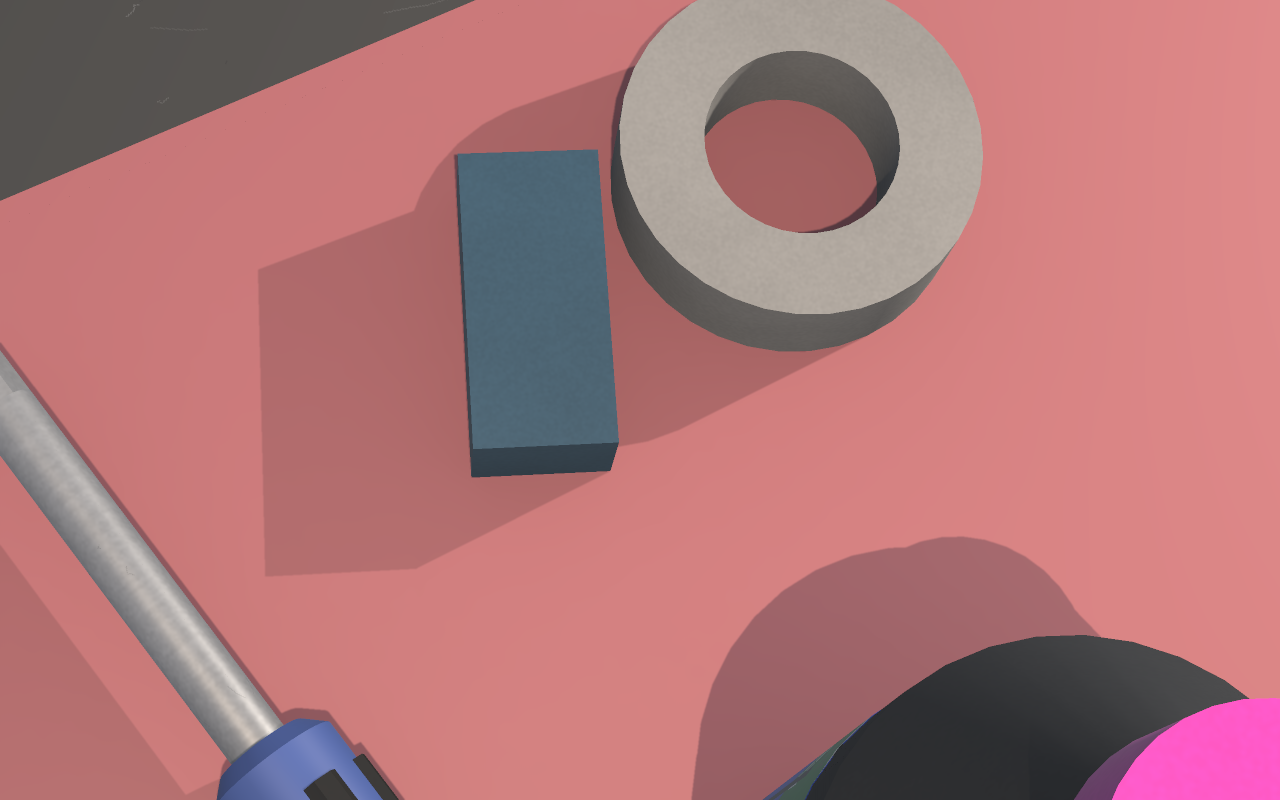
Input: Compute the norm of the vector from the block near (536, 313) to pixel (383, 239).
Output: 35 mm or so.
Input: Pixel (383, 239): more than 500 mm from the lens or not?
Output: No.
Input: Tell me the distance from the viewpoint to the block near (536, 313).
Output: I'd estimate 337 mm.
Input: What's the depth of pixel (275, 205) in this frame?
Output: Somewhere near 357 mm.
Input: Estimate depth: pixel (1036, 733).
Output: 201 mm.
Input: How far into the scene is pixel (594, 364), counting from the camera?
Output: It's roughly 336 mm from the lens.
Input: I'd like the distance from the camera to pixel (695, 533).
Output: Around 347 mm.
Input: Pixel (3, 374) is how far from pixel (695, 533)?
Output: Straight line: 111 mm.
